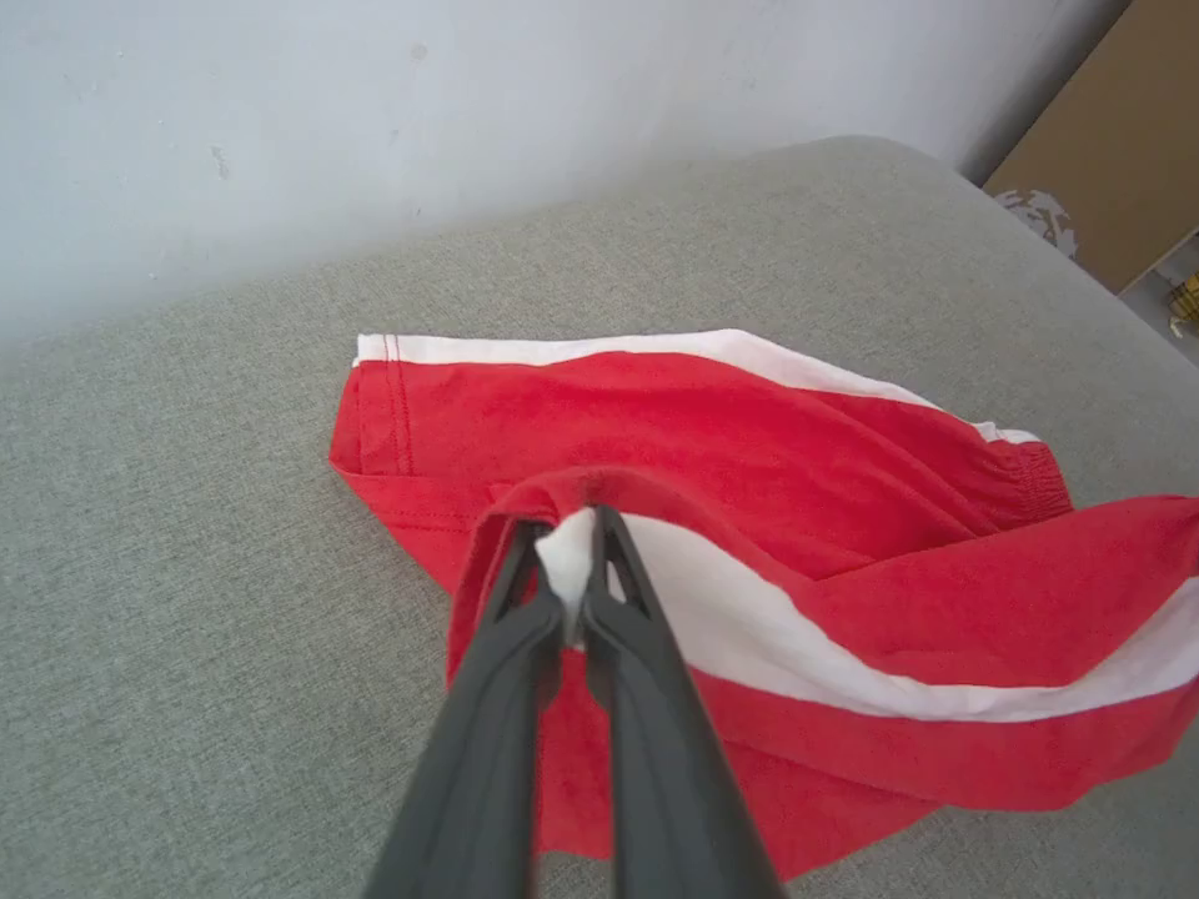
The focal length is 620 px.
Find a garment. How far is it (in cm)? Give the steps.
Location: (951, 634)
Opposite edges: (336, 468), (1178, 736)
Apparent size = √((1178 - 336)² + (736 - 468)²) = 884 px
Real size ≈ 31.5 cm
Distance from the camera = focal length · real size / apparent size = 620 · 31.5 / 884 = 22.1 cm
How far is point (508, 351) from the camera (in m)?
0.29
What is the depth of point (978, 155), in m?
0.88
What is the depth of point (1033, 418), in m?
0.35
